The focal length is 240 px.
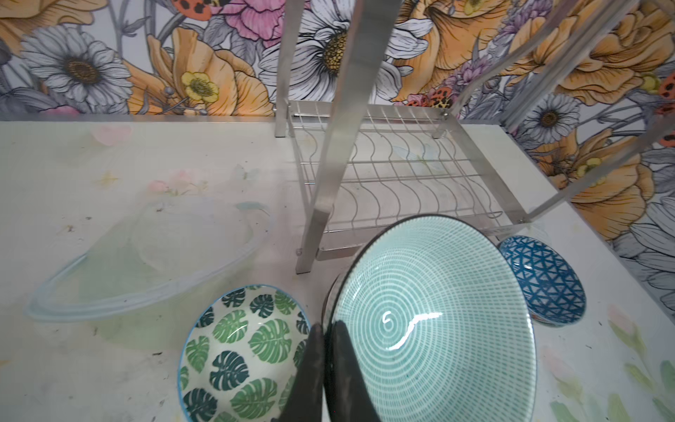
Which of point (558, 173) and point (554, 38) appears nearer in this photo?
point (554, 38)

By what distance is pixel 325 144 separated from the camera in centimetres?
17.3

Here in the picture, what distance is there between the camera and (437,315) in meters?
0.14

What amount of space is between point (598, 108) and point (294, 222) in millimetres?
755

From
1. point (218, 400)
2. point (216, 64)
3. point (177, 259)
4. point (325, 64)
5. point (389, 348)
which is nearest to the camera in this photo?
point (389, 348)

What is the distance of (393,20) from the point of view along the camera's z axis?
11.1cm

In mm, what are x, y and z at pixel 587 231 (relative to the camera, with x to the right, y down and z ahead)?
(560, 58, 511)

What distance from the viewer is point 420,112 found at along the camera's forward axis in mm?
524

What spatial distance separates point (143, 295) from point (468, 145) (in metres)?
0.59

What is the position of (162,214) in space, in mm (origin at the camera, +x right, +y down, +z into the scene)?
(-238, 15, 339)

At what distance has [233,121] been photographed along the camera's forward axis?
1.578ft

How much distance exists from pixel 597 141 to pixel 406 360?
30.26 inches

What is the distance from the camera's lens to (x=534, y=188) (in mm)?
556

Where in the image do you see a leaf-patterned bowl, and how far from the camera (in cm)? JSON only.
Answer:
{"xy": [241, 351], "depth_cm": 26.2}

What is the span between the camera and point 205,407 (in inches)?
8.26

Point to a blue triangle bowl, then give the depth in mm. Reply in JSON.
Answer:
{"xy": [544, 281], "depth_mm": 362}

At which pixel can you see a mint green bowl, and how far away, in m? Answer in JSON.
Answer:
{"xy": [431, 321], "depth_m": 0.142}

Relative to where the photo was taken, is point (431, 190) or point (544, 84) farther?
point (544, 84)

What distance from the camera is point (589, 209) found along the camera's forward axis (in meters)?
0.59

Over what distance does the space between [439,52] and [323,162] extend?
49.7 centimetres
